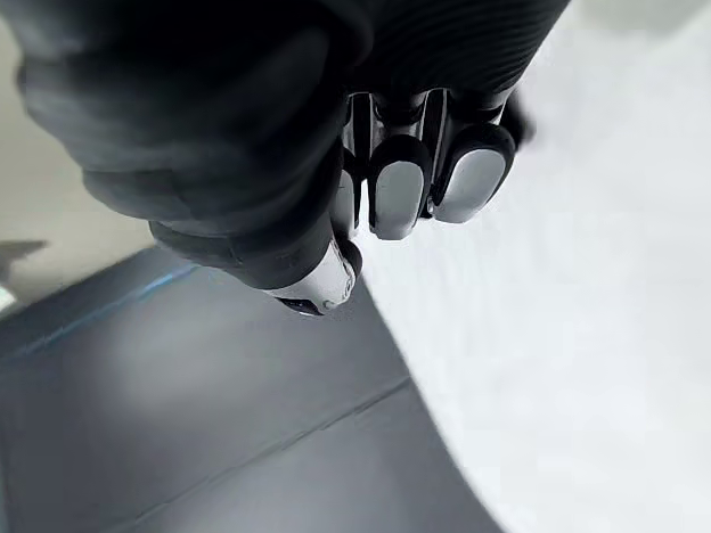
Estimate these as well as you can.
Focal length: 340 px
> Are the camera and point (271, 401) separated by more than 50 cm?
yes
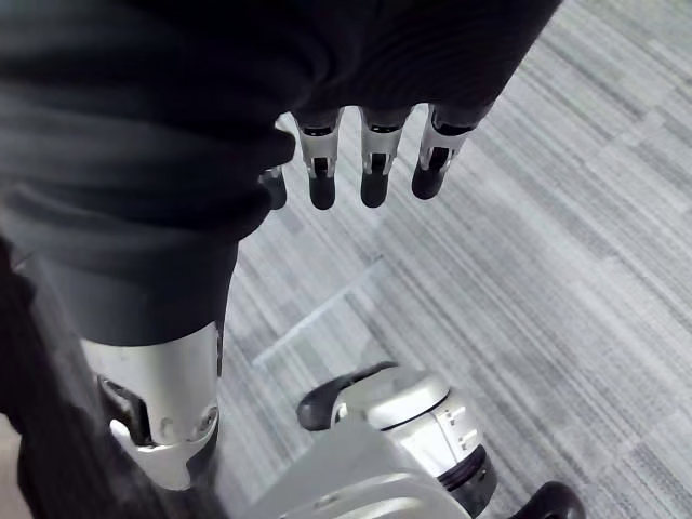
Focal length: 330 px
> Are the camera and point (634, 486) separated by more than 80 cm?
no
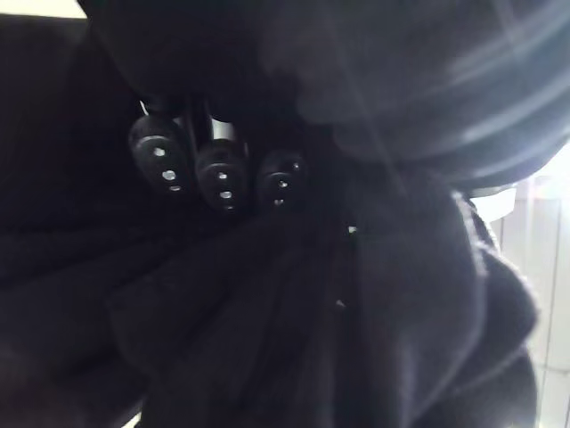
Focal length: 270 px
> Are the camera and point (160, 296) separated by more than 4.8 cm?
yes
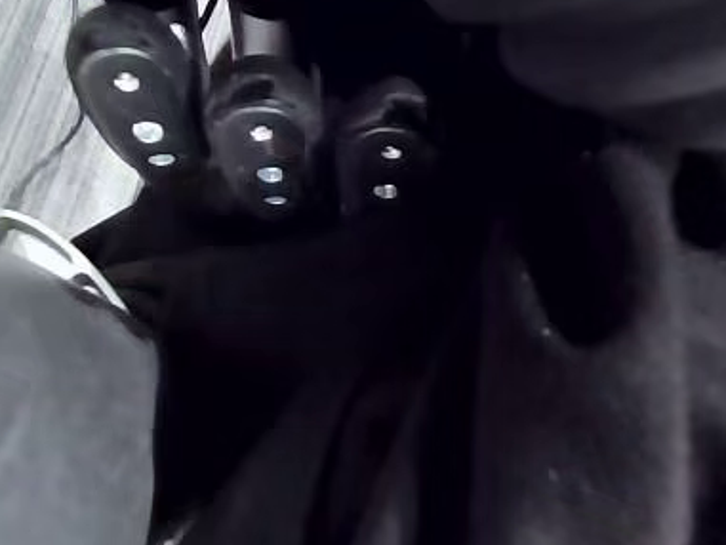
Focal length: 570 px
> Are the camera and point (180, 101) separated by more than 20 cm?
no
